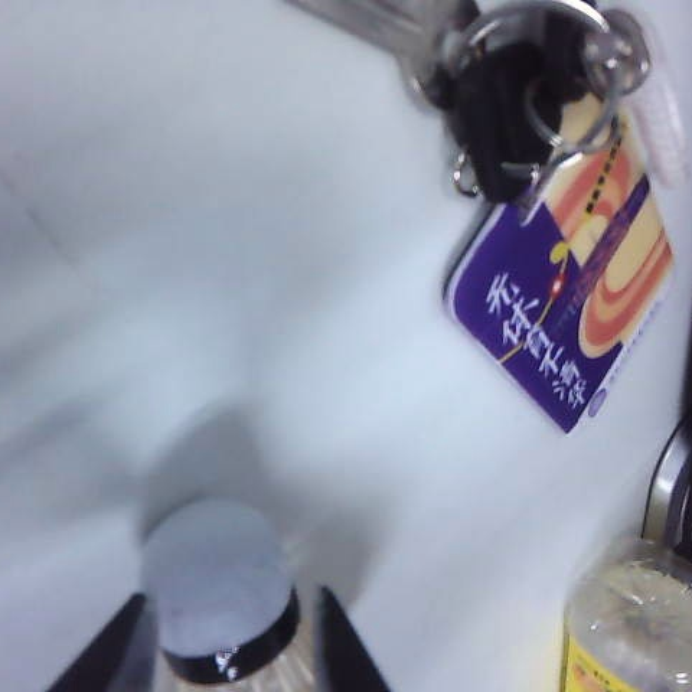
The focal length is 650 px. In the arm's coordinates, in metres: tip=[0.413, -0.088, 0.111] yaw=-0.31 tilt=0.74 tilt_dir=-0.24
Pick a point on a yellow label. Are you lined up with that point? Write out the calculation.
Yellow label: pixel (586, 669)
Spot straight below the gripper: (185, 560)
Gap right in the picture: about 0.187 m
Gap up in the picture: about -0.172 m
Picture right, in the arm's axes = (cos(yaw), sin(yaw)) = (cos(-0.31), sin(-0.31)) = (0.952, -0.305)
Picture up, in the arm's axes = (-sin(yaw), cos(yaw)) = (0.305, 0.952)
Move = gap right * picture right + gap up * picture up = 0.187 * (0.952, -0.305) + (-0.172) * (0.305, 0.952) = (0.126, -0.221) m
Goal = tip + move = (0.413, -0.088) + (0.126, -0.221) = (0.539, -0.309) m
Length of the move = sqrt(0.126^2 + (-0.221)^2) = 0.254 m
Lined up (within 0.02 m)? 0.254 >= 0.02, so no
